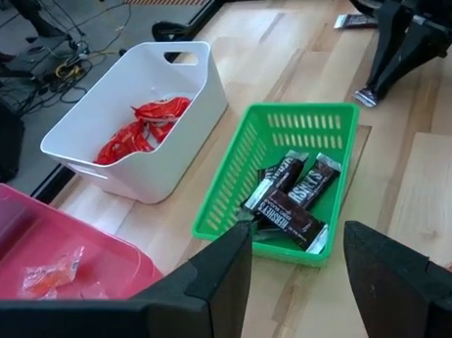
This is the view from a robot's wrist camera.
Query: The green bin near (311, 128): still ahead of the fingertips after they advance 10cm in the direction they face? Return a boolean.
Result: True
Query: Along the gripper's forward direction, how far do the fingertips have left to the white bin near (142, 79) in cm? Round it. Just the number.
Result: 37
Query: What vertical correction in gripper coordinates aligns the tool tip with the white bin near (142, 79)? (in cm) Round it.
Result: up by 4
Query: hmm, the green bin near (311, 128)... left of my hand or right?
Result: right
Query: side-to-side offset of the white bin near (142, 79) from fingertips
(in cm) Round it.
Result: left by 19
